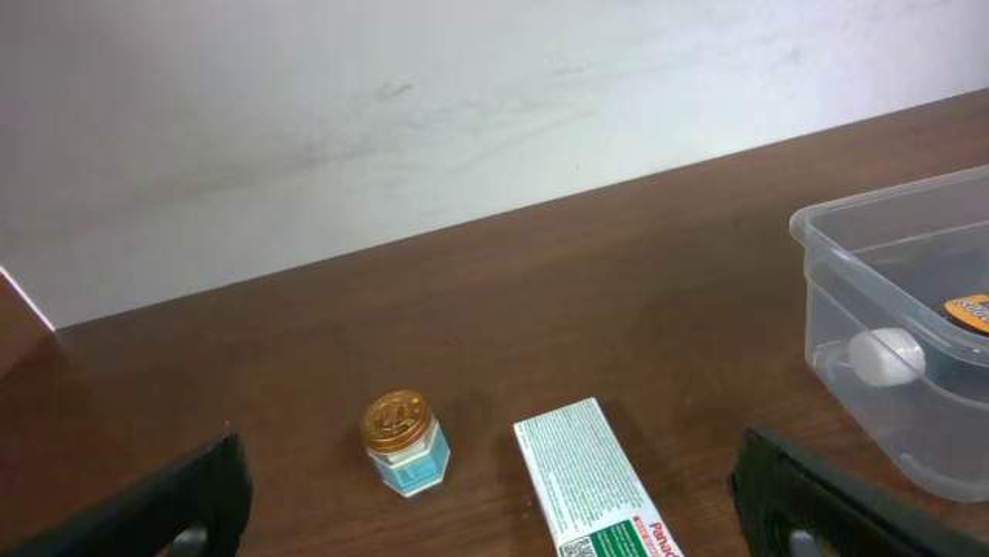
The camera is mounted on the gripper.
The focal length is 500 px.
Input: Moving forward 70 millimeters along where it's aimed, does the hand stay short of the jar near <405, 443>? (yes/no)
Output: Yes.
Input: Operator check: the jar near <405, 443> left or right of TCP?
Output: Left!
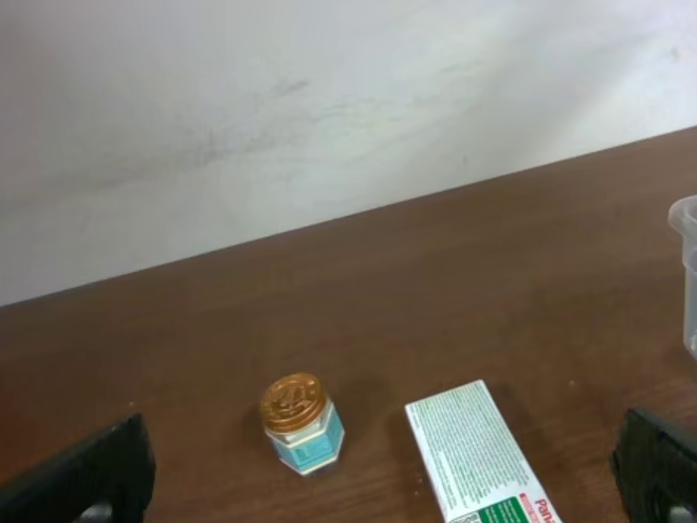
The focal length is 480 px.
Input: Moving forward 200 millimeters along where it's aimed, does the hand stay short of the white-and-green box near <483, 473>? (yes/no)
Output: No.
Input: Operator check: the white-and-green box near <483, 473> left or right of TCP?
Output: Right!
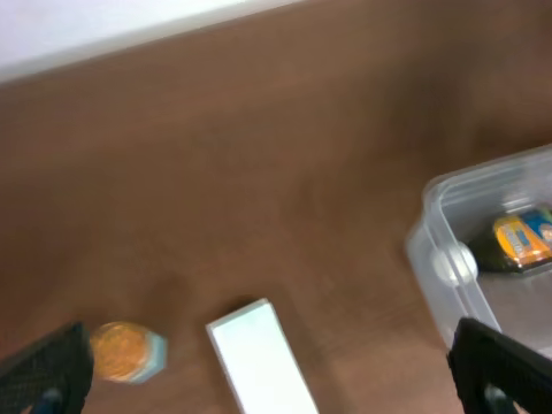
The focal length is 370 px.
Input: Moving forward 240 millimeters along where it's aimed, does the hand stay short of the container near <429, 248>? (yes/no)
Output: No.
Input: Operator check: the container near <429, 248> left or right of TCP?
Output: Right!
